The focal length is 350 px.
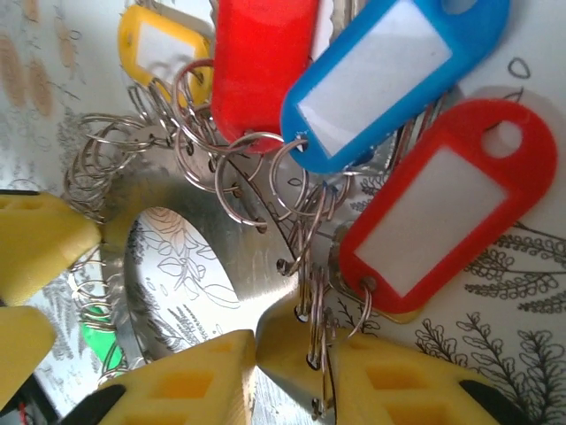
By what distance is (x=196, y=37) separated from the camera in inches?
3.78

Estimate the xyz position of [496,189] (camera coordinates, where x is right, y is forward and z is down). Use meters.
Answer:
(0.037, 0.060, -0.004)

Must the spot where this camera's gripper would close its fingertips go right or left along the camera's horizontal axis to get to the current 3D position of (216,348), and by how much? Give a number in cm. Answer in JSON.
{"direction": "left", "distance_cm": 1.7}

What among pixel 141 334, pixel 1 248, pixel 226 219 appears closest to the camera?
pixel 226 219

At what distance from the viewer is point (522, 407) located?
68 mm

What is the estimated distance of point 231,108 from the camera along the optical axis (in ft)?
0.283

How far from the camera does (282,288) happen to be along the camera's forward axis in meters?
0.101

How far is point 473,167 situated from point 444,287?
0.086 ft

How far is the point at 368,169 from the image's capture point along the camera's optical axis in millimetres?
76

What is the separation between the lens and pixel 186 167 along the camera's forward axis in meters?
0.112

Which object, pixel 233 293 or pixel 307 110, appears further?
pixel 233 293

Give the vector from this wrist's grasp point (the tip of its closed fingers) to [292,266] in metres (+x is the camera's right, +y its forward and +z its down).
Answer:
(0.001, 0.001, -0.021)

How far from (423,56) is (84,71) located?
0.142 m

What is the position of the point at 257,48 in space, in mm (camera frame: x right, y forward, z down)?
(-6, 78, -37)

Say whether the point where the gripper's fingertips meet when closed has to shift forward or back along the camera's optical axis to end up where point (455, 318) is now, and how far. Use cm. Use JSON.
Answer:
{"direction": "back", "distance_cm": 2.1}

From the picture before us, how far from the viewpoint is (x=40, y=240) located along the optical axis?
0.152 metres

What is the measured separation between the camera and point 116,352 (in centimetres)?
19.5

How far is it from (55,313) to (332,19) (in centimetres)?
29.2

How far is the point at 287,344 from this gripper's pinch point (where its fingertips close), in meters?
0.003

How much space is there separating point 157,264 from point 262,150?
8.2 cm

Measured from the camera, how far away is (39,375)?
0.358m

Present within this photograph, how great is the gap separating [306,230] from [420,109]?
40mm

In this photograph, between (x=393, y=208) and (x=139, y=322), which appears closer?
(x=393, y=208)

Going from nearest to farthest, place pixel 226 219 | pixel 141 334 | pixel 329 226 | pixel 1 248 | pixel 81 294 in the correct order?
pixel 329 226 < pixel 226 219 < pixel 1 248 < pixel 141 334 < pixel 81 294

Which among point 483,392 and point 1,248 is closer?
point 483,392

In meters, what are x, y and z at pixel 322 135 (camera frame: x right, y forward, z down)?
(0.008, 0.075, -0.017)
